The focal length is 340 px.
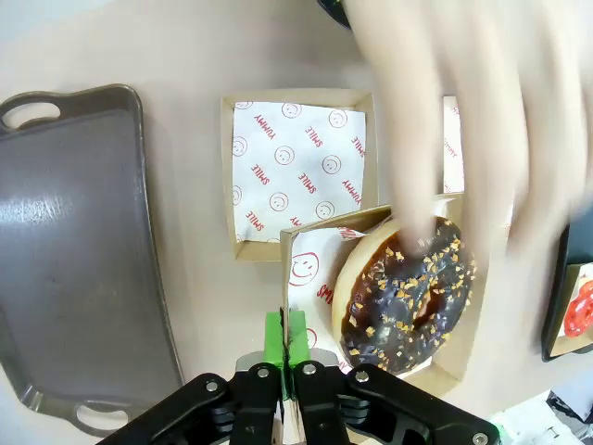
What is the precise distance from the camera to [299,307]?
15.7 cm

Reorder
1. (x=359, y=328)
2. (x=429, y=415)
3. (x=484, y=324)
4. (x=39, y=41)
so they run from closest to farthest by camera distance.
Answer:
1. (x=429, y=415)
2. (x=359, y=328)
3. (x=39, y=41)
4. (x=484, y=324)

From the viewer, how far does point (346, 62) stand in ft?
0.945

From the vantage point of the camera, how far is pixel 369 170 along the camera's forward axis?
31.1 cm

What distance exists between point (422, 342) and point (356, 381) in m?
0.091

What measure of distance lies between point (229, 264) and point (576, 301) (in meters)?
0.460

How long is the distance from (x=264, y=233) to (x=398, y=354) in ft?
0.603

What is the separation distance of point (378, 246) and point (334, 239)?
0.067 ft

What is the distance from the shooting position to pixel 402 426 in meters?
0.080

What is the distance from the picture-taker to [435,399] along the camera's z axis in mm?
81

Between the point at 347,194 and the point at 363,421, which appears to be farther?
the point at 347,194

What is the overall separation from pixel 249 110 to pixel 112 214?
166 millimetres

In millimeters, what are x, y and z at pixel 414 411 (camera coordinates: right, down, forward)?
(33, 50, 78)

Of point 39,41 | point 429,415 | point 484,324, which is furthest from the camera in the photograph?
point 484,324

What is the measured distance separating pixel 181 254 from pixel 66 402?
0.297 metres

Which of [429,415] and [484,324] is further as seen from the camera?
[484,324]

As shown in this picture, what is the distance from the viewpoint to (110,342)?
1.061 ft

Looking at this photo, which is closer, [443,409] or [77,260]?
[443,409]

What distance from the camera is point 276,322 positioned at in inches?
5.25

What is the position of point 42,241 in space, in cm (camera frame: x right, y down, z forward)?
(-27.6, 1.6, 29.1)

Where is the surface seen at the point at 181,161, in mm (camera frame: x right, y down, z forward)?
(-106, -60, 295)

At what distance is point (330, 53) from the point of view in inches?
11.21

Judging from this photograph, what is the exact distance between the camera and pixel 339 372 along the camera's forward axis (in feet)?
0.331
